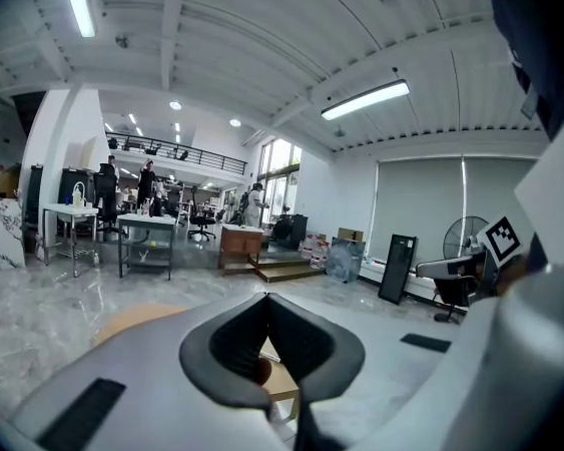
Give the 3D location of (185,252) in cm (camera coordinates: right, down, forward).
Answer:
(-148.0, 42.7, 207.3)

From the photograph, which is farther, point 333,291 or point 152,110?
point 152,110

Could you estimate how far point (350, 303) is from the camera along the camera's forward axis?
1.98 meters

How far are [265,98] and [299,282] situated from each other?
121.04 inches

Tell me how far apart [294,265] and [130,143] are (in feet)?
24.68

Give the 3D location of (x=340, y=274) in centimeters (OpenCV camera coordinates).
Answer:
(112.9, 93.7, 282.5)

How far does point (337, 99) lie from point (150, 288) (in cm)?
355.2

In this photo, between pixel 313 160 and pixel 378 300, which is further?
pixel 313 160

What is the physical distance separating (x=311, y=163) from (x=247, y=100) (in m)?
2.73

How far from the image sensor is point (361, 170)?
10.431ft

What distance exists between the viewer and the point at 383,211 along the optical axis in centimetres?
293.0

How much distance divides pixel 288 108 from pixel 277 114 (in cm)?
27.3

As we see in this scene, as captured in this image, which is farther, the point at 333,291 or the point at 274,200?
the point at 274,200

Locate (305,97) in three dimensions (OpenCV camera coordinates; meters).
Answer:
(0.368, -1.799, 1.766)

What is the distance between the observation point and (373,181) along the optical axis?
2.99m

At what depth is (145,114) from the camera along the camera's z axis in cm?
365.6

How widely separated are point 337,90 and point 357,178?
201.7 cm

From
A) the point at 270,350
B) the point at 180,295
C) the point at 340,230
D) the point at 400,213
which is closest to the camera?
the point at 270,350

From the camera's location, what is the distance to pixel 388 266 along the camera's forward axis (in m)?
2.20

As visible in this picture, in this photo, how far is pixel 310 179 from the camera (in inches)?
171.81

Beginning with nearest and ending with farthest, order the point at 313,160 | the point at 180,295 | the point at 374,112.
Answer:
1. the point at 180,295
2. the point at 374,112
3. the point at 313,160

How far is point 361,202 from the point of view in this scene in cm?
317.0

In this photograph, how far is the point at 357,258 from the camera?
2.85 meters
